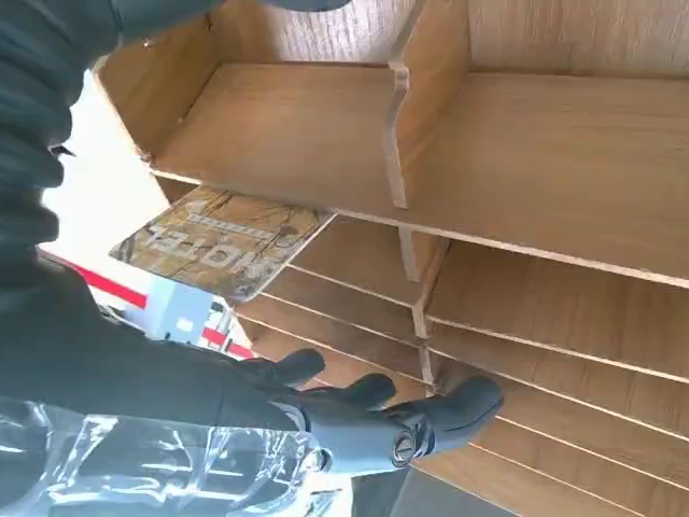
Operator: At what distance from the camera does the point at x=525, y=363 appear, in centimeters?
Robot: 12.8
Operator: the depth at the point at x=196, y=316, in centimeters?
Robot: 150.4
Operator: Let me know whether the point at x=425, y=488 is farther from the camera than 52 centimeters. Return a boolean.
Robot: false
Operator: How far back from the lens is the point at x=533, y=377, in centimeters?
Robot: 12.6
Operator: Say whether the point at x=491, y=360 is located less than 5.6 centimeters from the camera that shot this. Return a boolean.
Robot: false
